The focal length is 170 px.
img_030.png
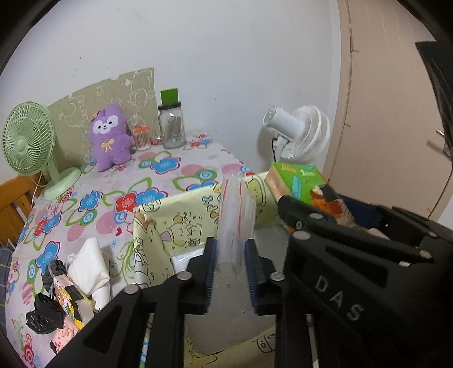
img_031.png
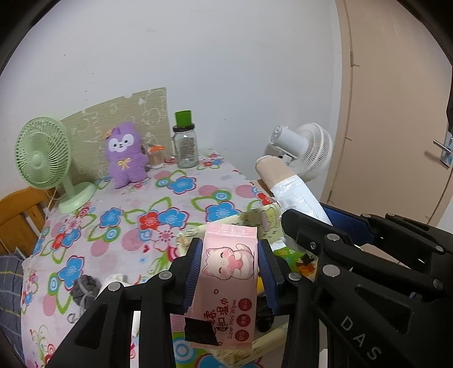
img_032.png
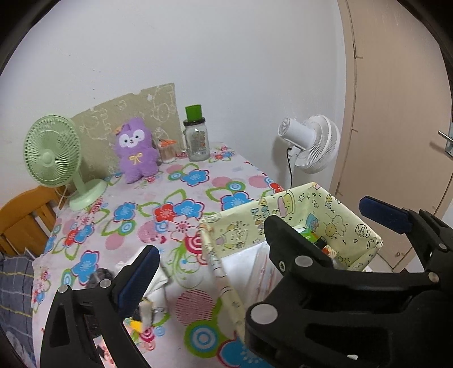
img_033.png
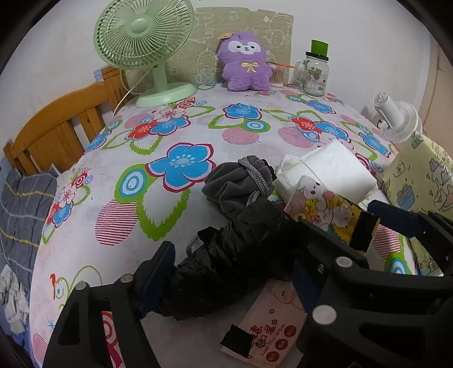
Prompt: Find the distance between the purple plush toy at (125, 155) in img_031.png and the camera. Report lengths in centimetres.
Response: 46.3 cm from the camera.

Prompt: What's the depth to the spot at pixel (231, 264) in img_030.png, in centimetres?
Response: Its depth is about 10.5 cm.

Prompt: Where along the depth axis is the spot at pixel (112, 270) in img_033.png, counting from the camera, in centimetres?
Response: I'd say 11.8 cm.

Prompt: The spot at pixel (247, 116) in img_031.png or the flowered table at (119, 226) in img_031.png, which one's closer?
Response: The nearer one is the flowered table at (119, 226) in img_031.png.

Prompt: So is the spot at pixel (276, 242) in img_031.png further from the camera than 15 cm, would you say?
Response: yes

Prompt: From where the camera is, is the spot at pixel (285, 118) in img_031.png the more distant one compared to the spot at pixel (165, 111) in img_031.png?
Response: yes

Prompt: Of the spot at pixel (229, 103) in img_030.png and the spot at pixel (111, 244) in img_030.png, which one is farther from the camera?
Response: The spot at pixel (229, 103) in img_030.png is more distant.

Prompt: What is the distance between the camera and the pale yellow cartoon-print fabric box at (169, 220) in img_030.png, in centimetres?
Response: That's 17.5 cm.

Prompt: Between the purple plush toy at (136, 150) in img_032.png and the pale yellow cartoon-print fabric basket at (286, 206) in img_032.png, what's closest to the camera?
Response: It looks like the pale yellow cartoon-print fabric basket is nearer.

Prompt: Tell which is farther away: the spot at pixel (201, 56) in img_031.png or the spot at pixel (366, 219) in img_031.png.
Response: I'd go with the spot at pixel (201, 56) in img_031.png.

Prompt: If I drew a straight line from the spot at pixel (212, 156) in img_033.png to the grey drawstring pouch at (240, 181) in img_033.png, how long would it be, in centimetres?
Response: My estimate is 8.5 cm.

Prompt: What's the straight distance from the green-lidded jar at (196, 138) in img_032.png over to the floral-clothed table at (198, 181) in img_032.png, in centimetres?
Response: Straight line: 15.2 cm.

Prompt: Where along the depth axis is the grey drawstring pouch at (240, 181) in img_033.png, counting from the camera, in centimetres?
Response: That's 13.9 cm.

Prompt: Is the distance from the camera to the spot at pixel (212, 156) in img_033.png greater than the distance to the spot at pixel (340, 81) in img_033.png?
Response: no

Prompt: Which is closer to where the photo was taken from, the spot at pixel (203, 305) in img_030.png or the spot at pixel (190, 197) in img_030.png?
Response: The spot at pixel (203, 305) in img_030.png, I think.

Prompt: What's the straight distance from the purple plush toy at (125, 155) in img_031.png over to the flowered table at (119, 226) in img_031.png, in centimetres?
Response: That's roughly 24.0 cm.

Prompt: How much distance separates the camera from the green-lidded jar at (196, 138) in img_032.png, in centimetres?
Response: I'd say 52.6 cm.

